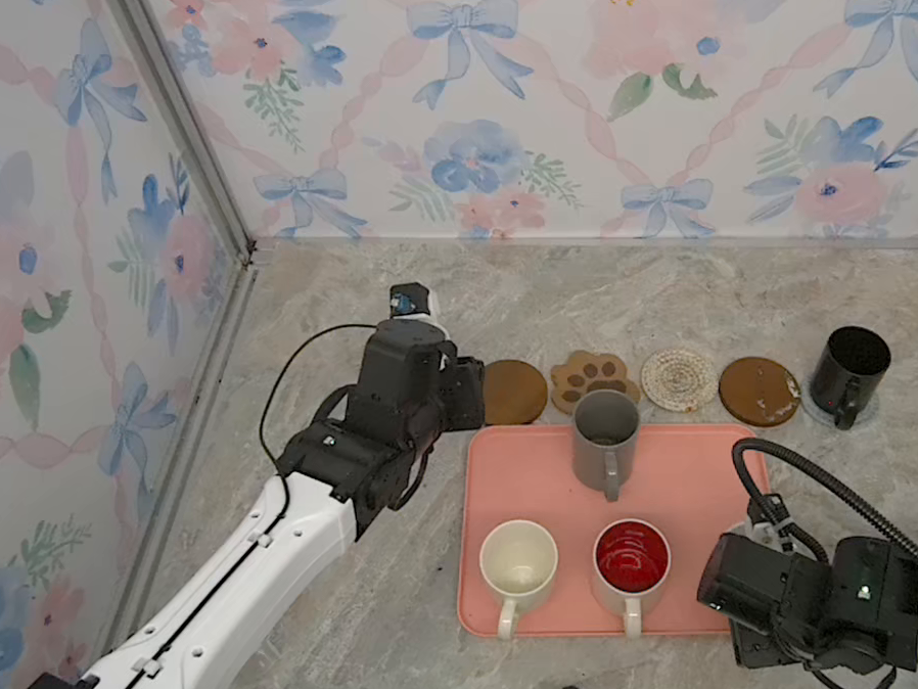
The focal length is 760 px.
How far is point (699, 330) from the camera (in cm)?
112.7
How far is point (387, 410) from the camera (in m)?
0.603
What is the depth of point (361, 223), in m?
1.238
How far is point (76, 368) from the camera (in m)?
0.905
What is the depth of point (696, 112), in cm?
108.5
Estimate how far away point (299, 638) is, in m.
0.846
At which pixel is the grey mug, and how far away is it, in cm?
(606, 422), 90.9 cm
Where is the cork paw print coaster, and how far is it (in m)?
(584, 372), 1.064 m
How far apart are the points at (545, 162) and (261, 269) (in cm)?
48.4
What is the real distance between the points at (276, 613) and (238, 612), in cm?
3.9
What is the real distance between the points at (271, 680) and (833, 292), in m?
0.911
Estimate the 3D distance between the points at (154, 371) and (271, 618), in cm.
61.9
